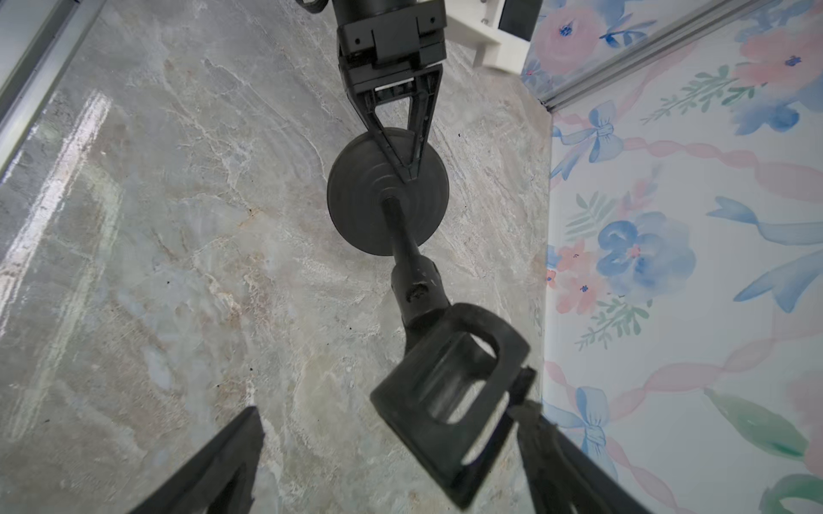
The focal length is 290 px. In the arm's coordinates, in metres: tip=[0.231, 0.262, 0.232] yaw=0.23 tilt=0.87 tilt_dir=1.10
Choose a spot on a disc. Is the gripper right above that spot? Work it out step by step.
Disc: at (364, 180)
Where the gripper would land: (395, 421)
Error right in the picture ~ 0.058 m (as if seen from straight overhead; perspective puts the point's pixel left of the landing spot)
Error up in the picture ~ 0.133 m
Picture right, in the arm's axes = (cos(yaw), sin(yaw)) = (cos(0.23), sin(0.23)) = (0.974, 0.228)
Picture up, in the arm's axes = (-sin(yaw), cos(yaw)) = (-0.228, 0.974)
Move = error right * picture right + error up * picture up = 0.058 * (0.974, 0.228) + 0.133 * (-0.228, 0.974) = (0.026, 0.143) m
Goal = tip + move = (0.231, 0.262) + (0.026, 0.143) = (0.257, 0.405) m
Distance to move = sqrt(0.026**2 + 0.143**2) = 0.145 m
Lined up (within 0.02 m)? 0.145 >= 0.02, so no
